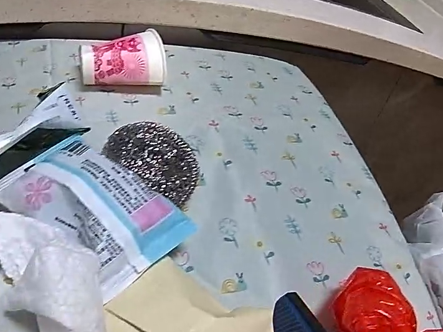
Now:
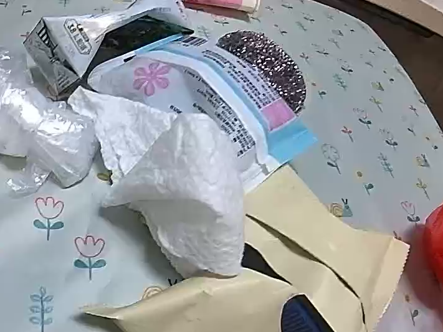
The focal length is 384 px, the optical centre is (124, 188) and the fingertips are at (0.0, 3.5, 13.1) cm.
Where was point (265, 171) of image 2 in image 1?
[136, 271]
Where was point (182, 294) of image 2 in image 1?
out of view
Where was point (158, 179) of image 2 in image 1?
[27, 298]
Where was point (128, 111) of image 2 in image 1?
[20, 225]
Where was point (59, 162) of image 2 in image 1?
out of view
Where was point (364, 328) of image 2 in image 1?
out of view
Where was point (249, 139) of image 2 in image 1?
[117, 246]
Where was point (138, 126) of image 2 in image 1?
[30, 238]
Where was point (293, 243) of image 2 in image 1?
out of view
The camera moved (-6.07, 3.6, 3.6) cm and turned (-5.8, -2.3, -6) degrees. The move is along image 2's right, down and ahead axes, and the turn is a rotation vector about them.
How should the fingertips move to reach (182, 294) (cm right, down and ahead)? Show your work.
Same point in image 1: out of view, so can't triangulate
Depth by eye ≈ 15.3 cm
Right of the camera = (x − centre x) × depth ÷ focal length = (182 − 124) × 15.3 ÷ 384 = 2.3 cm
Down from the camera = (y − centre y) × depth ÷ focal length = (294 − 188) × 15.3 ÷ 384 = 4.2 cm
From the fingertips = (right, down, depth) − fingertips = (2.3, 4.2, 15.3) − (0.0, 3.5, 13.1) = (2.3, 0.7, 2.2) cm
Would closing now pinch that exact spot? no
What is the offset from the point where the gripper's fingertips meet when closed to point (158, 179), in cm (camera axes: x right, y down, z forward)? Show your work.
Same point in image 1: (27, 298)
Lens distortion: small
With the camera's turn undone = (27, 298) rotated by (5.8, 2.3, 6) degrees = (37, 247)
Parallax in x = 37 − 158 = -121 px
Pixels from centre = 37 − 124 = -87 px
Depth = (focal length × move right − pixels from centre × move ahead) ÷ parallax = (384 × (-6.07) − (-87) × 3.6) ÷ (-121) = (-2330.88 − (-313.2)) ÷ (-121) = -2017.68 ÷ (-121) = 16.7 cm
Right of the camera = (x − centre x) × depth ÷ focal length = (158 − 124) × 16.7 ÷ 384 = 1.5 cm
Down from the camera = (y − centre y) × depth ÷ focal length = (179 − 188) × 16.7 ÷ 384 = -0.4 cm
From the fingertips = (right, down, depth) − fingertips = (1.5, -0.4, 16.7) − (0.0, 3.5, 13.1) = (1.5, -3.9, 3.6) cm
Would closing now pinch that exact spot? no
